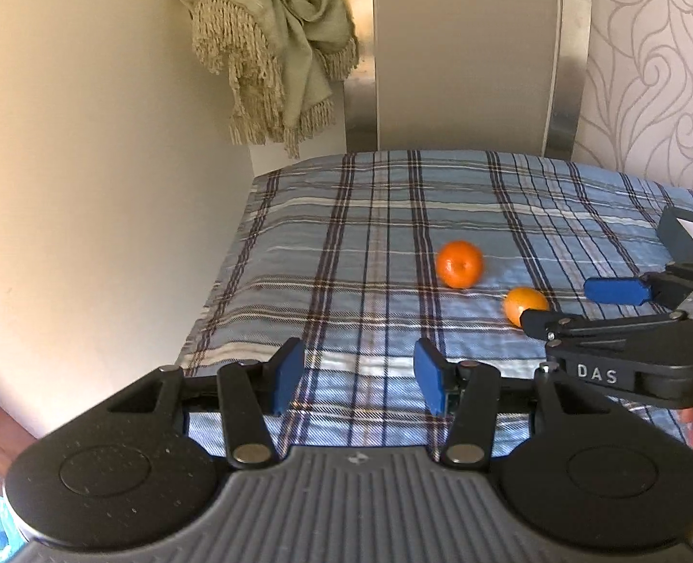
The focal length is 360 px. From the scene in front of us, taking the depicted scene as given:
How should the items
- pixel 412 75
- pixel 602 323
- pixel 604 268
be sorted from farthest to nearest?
pixel 412 75, pixel 604 268, pixel 602 323

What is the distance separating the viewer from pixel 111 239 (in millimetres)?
312

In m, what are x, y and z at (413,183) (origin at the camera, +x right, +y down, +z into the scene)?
(0.081, -0.120, 0.423)

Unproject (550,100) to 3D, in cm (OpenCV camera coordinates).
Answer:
(31.9, -28.1, 44.8)

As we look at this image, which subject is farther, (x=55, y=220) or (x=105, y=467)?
(x=55, y=220)

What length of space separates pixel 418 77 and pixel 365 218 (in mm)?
274

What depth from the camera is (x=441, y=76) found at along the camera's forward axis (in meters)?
0.468

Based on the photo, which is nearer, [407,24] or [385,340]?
[385,340]

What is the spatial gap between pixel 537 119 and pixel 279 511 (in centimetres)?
60.9

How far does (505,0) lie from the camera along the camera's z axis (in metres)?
0.365

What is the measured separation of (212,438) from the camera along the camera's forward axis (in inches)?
7.70

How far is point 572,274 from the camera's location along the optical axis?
11.44 inches

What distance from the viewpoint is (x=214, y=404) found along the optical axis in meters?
0.090

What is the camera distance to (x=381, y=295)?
0.946 feet

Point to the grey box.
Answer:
[682,237]

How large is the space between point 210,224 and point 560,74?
57.9cm

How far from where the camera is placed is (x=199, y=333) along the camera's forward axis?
0.984ft

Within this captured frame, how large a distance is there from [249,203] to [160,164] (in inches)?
5.15
